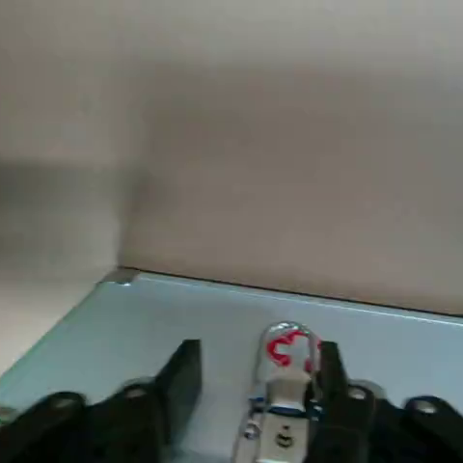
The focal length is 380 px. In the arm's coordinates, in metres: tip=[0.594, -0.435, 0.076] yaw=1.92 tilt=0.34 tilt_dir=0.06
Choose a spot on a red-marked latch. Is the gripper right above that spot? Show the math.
Red-marked latch: pixel (288, 351)
Spot straight below the gripper: (281, 266)
Gap right in the picture ~ 0.010 m
Gap up in the picture ~ -0.009 m
Picture right, in the arm's axes = (cos(yaw), sin(yaw)) = (cos(1.92), sin(1.92)) = (-0.342, 0.940)
Picture up, in the arm's axes = (-sin(yaw), cos(yaw)) = (-0.940, -0.342)
Move = gap right * picture right + gap up * picture up = 0.010 * (-0.342, 0.940) + (-0.009) * (-0.940, -0.342) = (0.005, 0.012) m
New position = tip + move = (0.594, -0.435) + (0.005, 0.012) = (0.599, -0.423) m
Distance to move = sqrt(0.005**2 + 0.012**2) = 0.013 m
Lined up (within 0.02 m)? 0.013 < 0.02, so yes
